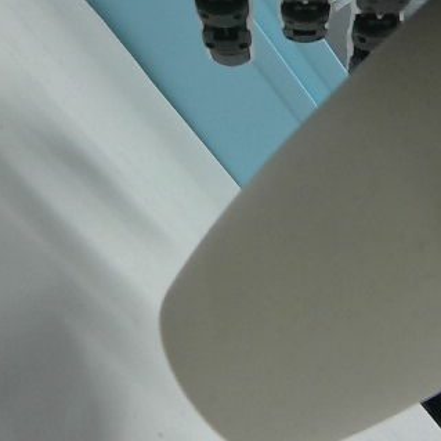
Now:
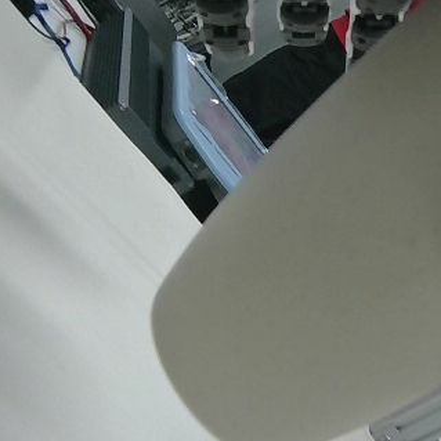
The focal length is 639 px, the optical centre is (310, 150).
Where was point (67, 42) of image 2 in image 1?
hidden
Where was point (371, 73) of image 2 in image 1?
moved
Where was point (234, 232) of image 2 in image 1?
moved
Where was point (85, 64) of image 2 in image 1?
hidden
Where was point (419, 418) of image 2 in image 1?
out of view
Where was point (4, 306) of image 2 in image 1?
out of view
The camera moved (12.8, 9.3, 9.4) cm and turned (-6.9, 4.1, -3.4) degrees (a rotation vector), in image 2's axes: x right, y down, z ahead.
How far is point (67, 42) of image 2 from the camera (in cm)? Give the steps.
Match in image 1: hidden, so can't triangulate
Estimated depth ≈ 69.4 cm
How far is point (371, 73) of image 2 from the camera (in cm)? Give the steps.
Match in image 1: it moved, so can't triangulate
Estimated depth ≈ 11.2 cm
